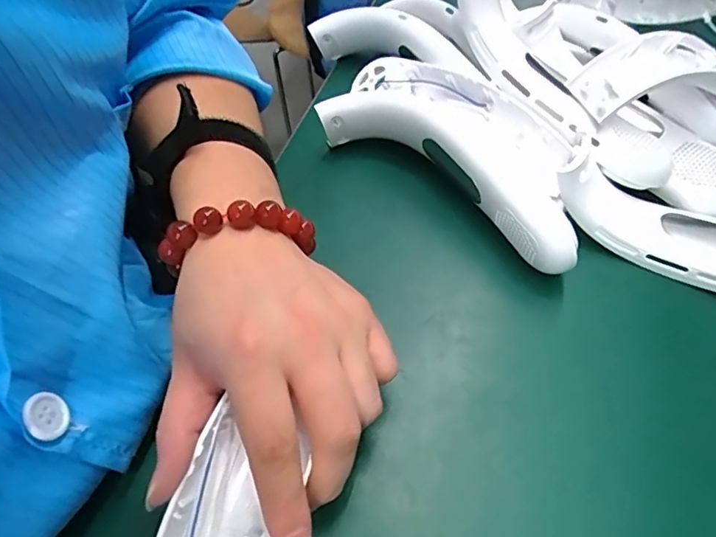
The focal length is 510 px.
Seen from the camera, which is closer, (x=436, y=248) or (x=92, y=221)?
(x=92, y=221)

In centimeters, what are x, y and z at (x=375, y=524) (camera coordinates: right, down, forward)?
(0.9, 12.6, 24.9)

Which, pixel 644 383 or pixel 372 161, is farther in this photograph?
pixel 372 161

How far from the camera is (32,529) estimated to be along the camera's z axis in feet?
0.703

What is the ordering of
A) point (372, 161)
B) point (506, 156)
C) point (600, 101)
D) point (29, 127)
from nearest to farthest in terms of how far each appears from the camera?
point (29, 127) < point (600, 101) < point (506, 156) < point (372, 161)

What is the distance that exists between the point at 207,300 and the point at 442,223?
0.585 ft

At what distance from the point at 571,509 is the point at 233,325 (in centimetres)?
19.9

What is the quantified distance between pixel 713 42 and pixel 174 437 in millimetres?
407

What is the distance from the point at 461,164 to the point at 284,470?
210 millimetres

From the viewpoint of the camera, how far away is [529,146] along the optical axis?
32.5 centimetres

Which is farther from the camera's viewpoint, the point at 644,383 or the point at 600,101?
the point at 600,101

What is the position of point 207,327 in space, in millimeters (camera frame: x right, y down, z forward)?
(-63, 25, 220)

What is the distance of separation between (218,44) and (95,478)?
0.828 feet

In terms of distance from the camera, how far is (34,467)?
0.708ft

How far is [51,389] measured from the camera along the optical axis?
22.5 cm

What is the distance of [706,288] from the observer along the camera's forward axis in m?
0.303

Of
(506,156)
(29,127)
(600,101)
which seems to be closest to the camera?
(29,127)

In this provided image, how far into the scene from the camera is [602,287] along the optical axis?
0.316 metres

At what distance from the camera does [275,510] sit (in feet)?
0.649

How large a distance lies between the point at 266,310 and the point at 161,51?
187 millimetres

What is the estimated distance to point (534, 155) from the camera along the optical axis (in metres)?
0.325

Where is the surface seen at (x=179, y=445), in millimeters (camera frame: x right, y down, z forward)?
(-75, 75, 222)

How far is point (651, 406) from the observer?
267 mm
